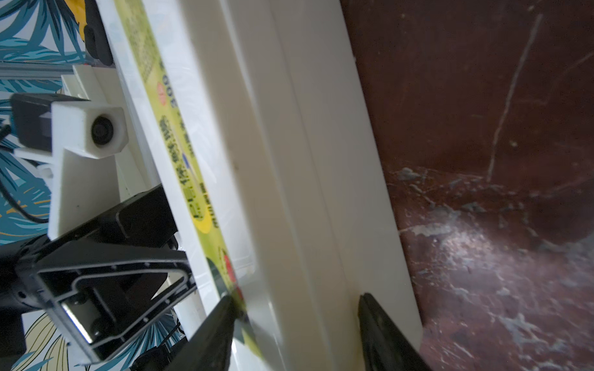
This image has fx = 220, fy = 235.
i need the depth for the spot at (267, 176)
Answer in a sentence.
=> Seen from the camera, the spot at (267, 176) lies at a depth of 65 mm.
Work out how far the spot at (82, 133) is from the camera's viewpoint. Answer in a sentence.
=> In camera coordinates, the spot at (82, 133) has a depth of 131 mm.
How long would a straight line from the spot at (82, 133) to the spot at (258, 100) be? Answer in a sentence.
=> From the spot at (82, 133) to the spot at (258, 100) it is 138 mm.
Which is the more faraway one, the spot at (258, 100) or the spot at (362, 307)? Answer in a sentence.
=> Looking at the spot at (258, 100) and the spot at (362, 307), the one further back is the spot at (362, 307).
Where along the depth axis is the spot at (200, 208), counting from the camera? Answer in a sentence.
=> The distance between the lens and the spot at (200, 208) is 83 mm.
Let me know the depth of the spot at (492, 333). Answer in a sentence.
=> The camera sees the spot at (492, 333) at a depth of 120 mm.
